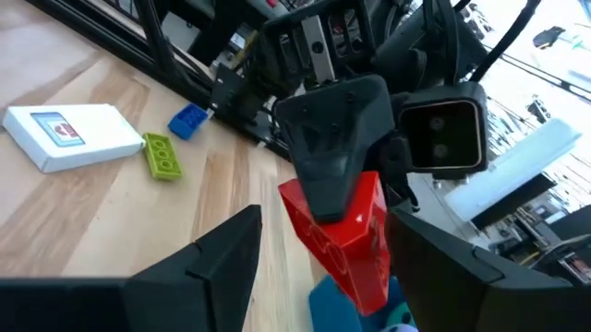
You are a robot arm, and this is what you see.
> Which way must the camera pan, left or right, for the green brick at (164, 167) to leave the frame without ever passing the middle?
right
> As the camera sees it, are both 'the gripper isn't left of the green brick at (164, 167)' and 'the green brick at (164, 167) isn't right of the gripper' true?
yes
